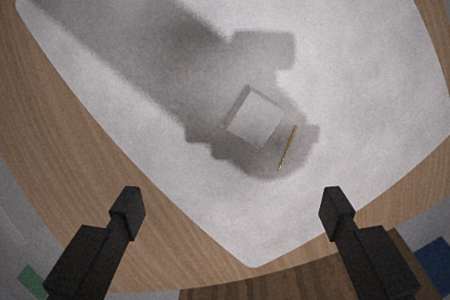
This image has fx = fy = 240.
Operator: How much should the end effector move right or left, up or down, and forward or back to get to the block @ (254, 117)?
Robot: Right: 1.8 cm, up: 1.4 cm, forward: 9.5 cm
Operator: how do i move the hand so it points straight at the point at (325, 243), left/right and up/down
Robot: Right: 13.0 cm, down: 17.2 cm
Operator: move needed by the fingertips to reach the point at (386, 120), gripper frame
Robot: Right: 17.1 cm, up: 0.6 cm, forward: 12.6 cm
Operator: What lateral offset separates the drill bit @ (288, 145) from the gripper's fingertips?
Robot: Right: 5.6 cm
Operator: Tell me the along-axis distance from the gripper's tips to the drill bit @ (288, 145).
Robot: 12.3 cm
Operator: left or right for the point at (311, 68)
Robot: Right
Operator: by how far is the point at (311, 68) above or below the gripper axis in the wrist cam image
Robot: Up: 5.4 cm
